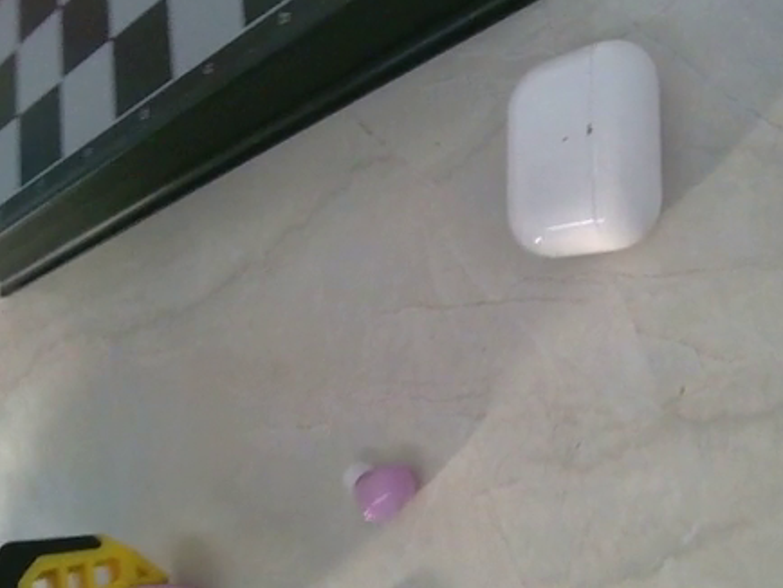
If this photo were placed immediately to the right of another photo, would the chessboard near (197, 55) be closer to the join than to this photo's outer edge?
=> yes
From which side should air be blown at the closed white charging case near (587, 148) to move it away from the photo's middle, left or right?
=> left
